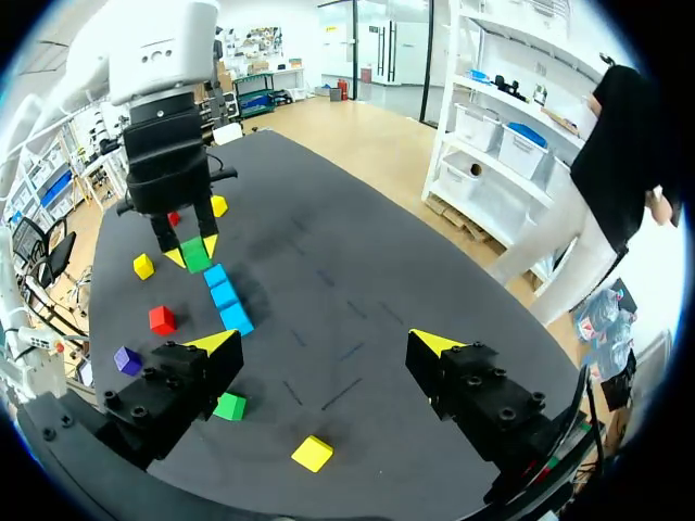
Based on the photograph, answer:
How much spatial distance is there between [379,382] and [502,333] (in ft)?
0.653

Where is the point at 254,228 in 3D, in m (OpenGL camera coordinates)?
(-0.143, 0.045, -0.402)

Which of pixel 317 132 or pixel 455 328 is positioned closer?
pixel 455 328

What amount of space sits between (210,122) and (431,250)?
3.744 meters

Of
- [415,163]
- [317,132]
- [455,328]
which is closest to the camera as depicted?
[455,328]

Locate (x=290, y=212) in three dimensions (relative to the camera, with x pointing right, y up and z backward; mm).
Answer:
(-81, 78, -427)

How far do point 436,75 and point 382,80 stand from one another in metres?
1.057

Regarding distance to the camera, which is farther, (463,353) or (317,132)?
(317,132)

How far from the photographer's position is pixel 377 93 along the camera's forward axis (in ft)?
10.586

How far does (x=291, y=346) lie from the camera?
0.265m

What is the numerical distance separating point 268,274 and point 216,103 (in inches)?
104.01

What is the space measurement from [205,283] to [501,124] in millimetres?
1474

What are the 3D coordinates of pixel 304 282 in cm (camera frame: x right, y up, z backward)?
(-4.1, -4.3, -32.7)

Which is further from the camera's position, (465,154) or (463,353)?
(465,154)

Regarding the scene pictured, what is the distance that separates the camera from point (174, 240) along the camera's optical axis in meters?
0.212

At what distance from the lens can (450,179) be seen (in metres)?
1.327

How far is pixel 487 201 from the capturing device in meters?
1.315

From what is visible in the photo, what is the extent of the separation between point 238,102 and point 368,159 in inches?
100.74

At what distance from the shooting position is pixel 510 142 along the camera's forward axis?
0.843 metres

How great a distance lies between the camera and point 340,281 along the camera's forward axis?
1.072 feet

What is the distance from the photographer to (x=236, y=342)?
10.1cm

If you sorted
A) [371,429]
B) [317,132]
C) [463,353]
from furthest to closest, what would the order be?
[317,132]
[371,429]
[463,353]

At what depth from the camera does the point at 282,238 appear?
1.260 ft
